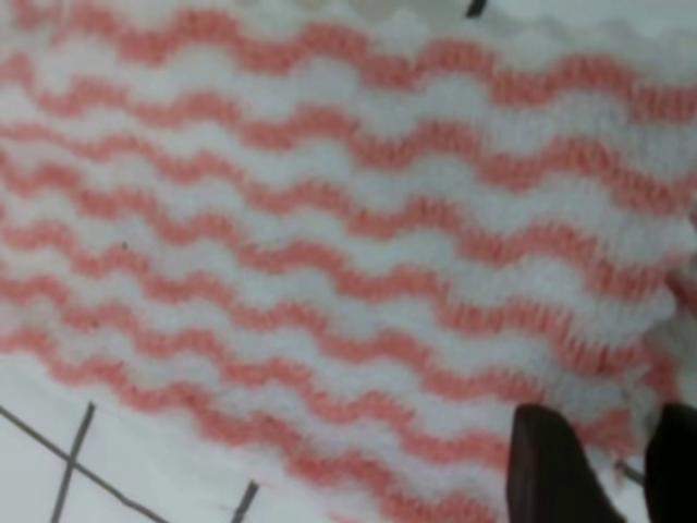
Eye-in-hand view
### How far back from the lens is the surface at x=289, y=304? No need to be exact. Reply in plain English.
From the viewpoint of this photo, the surface at x=289, y=304 is 15 cm away.

### Which is farther away in this picture, the surface at x=141, y=234 or the surface at x=484, y=120? Reply in plain English.
Of the surface at x=141, y=234 and the surface at x=484, y=120, the one sitting further away is the surface at x=141, y=234.

### The surface at x=547, y=77 and the surface at x=325, y=251: which is further from the camera? Reply in plain English.
Given the surface at x=547, y=77 and the surface at x=325, y=251, the farther one from the lens is the surface at x=325, y=251.

### Camera-to-surface at x=279, y=88 range? No need to be exact. Reply in plain English.
The range from the camera to the surface at x=279, y=88 is 14 cm.

### Estimate, in the real 3D scene, the distance from the surface at x=484, y=120 to the surface at x=279, y=88. No need to be exact. Reply in plain English.
The distance from the surface at x=484, y=120 to the surface at x=279, y=88 is 4 cm.

